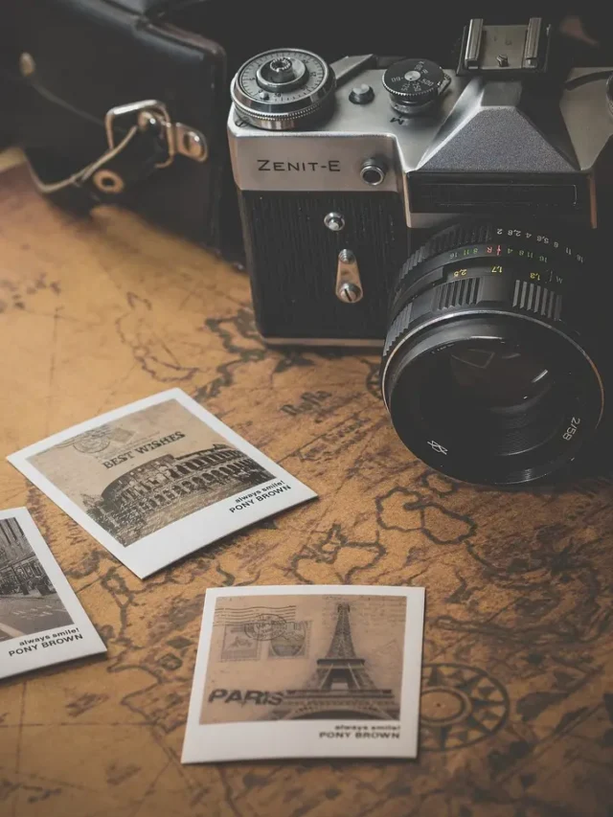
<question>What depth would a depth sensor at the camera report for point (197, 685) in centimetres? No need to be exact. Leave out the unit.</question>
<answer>39</answer>
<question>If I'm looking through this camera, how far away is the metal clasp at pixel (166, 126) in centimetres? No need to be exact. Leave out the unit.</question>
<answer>47</answer>
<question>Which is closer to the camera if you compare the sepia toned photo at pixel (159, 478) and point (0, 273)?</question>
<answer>sepia toned photo at pixel (159, 478)</answer>
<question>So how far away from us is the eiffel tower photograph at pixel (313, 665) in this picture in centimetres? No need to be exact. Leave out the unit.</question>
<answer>39</answer>
